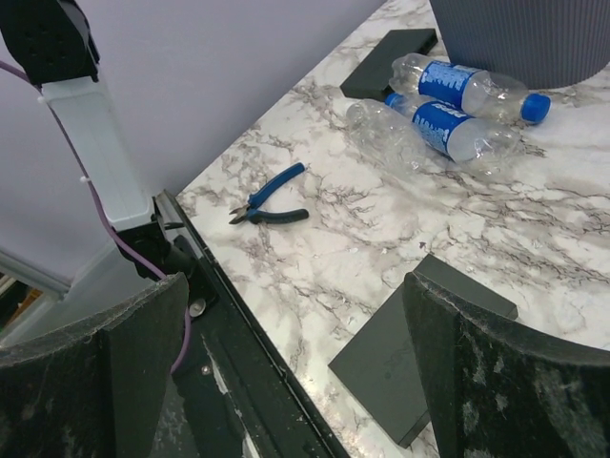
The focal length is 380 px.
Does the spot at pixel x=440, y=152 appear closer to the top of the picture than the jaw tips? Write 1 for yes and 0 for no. 1
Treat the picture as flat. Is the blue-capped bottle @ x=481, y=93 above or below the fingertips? above
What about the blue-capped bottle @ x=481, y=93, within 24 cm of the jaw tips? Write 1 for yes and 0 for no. 0
